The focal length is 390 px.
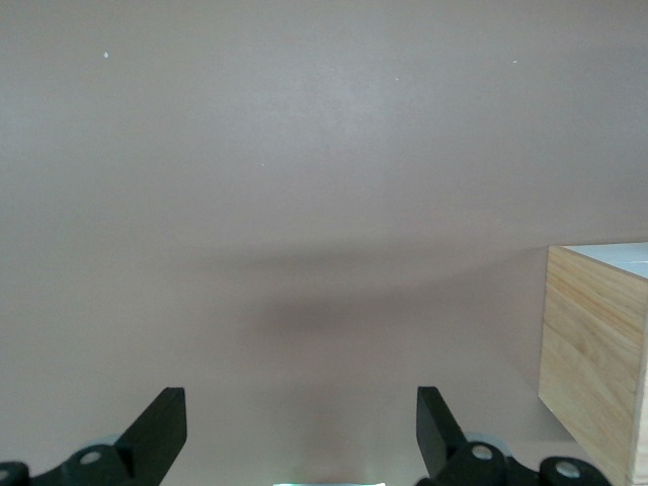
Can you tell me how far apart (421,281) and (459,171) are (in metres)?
0.172

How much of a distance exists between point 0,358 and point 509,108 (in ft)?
2.908

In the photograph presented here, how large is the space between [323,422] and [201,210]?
402 millimetres

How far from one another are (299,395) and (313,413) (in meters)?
0.041

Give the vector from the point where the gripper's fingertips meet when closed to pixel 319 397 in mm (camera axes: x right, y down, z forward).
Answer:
(-3, 186, 485)

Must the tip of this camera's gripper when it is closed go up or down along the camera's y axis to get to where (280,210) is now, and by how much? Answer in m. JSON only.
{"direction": "up", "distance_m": 0.118}

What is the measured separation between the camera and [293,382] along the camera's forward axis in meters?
0.644

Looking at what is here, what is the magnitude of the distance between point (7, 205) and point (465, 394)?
2.539 feet

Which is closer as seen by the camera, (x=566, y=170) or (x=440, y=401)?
(x=440, y=401)

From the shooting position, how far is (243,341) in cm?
62.9

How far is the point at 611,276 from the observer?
46.8 centimetres

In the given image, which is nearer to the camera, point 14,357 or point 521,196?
point 521,196

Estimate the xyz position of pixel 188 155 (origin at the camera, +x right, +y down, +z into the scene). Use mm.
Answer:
(-200, -133, 565)

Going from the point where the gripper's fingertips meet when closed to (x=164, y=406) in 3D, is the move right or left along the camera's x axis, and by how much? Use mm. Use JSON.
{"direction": "left", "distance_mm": 48}

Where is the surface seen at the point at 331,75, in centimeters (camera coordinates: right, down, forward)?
(0.6, -23.7, 53.8)

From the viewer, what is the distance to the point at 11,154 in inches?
22.41

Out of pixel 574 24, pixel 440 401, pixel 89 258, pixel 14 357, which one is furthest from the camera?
pixel 14 357

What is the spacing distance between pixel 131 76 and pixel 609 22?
0.648 meters

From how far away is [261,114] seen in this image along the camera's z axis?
1.809 feet

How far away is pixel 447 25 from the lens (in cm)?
52.0

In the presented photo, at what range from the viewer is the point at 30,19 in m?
0.529

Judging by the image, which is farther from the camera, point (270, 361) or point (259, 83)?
point (270, 361)

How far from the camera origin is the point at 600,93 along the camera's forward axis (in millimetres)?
535

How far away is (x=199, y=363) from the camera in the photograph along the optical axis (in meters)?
0.640

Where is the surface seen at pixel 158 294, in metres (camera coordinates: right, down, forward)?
(-0.265, 0.073, 0.614)

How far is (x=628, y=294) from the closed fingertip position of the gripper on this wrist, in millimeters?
447

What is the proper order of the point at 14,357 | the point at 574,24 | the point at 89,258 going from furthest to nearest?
1. the point at 14,357
2. the point at 89,258
3. the point at 574,24
